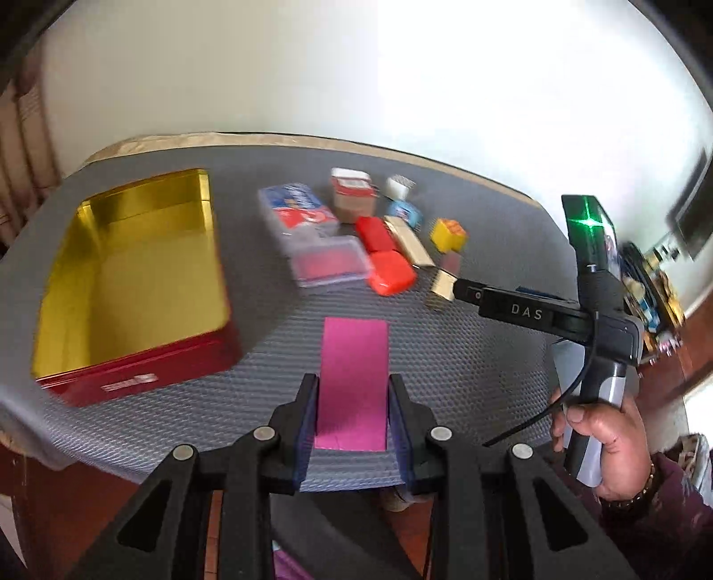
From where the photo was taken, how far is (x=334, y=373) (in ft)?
0.373

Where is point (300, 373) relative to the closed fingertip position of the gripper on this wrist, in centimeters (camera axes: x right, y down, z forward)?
(-4.1, 1.7, 7.7)

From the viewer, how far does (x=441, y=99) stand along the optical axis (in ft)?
1.462

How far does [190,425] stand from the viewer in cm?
16.1

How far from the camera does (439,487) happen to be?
0.208 ft

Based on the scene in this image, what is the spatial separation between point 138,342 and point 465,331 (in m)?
0.317

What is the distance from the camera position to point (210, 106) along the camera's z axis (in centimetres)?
41.3

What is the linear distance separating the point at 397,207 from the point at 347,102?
31.6cm

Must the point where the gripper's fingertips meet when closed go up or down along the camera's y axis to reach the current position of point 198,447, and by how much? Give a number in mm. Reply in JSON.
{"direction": "down", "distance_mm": 66}

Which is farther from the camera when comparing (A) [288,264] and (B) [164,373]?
(A) [288,264]

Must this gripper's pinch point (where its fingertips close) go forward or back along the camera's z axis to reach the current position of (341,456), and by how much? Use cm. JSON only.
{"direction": "forward", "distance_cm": 4.8}

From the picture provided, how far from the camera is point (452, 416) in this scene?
21.9 centimetres

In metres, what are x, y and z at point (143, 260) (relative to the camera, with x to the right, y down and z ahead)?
(-0.226, -0.050, 0.229)

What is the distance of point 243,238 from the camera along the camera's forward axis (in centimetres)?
27.4

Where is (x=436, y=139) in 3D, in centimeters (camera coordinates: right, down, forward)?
(19.5, -38.9, 53.0)

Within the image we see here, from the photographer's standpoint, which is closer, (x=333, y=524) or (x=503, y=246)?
(x=333, y=524)

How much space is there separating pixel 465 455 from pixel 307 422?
0.054 metres

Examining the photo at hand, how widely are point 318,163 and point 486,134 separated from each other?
0.435 m

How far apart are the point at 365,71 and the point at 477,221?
1.216 ft

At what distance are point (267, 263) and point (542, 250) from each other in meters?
0.507

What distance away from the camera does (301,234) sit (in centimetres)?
26.3

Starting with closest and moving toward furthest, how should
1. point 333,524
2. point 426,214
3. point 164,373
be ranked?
point 164,373 → point 333,524 → point 426,214

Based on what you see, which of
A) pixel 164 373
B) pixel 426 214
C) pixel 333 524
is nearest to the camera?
pixel 164 373

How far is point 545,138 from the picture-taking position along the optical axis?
49.8cm

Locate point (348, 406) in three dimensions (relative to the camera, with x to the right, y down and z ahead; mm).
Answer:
(-2, 42, 109)

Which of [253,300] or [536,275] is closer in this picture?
[253,300]

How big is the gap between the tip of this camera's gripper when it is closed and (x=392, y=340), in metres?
0.119
